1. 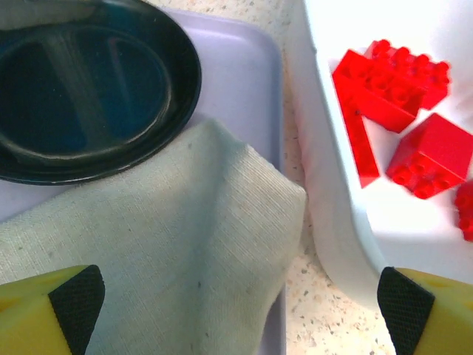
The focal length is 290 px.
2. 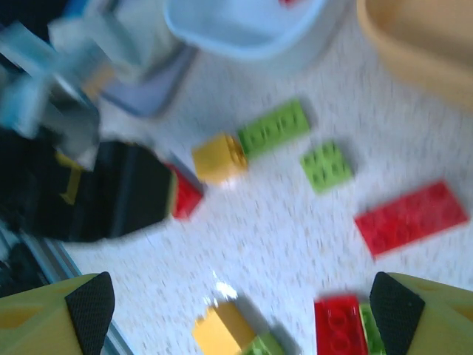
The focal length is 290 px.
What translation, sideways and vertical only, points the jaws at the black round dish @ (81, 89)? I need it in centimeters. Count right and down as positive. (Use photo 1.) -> -9.7, -4.2
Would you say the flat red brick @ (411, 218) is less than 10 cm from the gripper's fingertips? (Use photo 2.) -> no
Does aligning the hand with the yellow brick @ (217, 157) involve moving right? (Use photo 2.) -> no
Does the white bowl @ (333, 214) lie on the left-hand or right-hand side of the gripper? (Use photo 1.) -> right
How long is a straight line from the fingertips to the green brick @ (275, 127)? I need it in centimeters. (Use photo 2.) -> 19.2
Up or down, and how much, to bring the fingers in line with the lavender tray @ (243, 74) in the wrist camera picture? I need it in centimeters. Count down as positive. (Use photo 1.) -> -4.4
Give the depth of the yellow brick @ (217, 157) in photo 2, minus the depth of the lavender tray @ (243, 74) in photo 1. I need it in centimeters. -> 4.6
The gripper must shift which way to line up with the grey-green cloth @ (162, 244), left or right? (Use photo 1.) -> left
